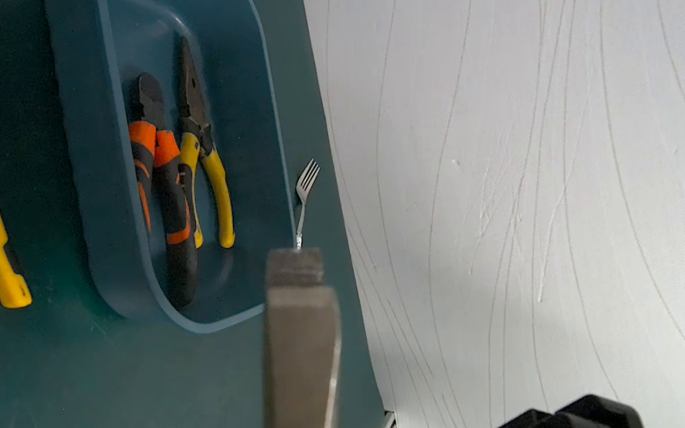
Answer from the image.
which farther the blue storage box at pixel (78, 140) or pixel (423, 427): pixel (423, 427)
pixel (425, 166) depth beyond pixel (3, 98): 15.8 inches
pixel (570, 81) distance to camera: 22.3 inches
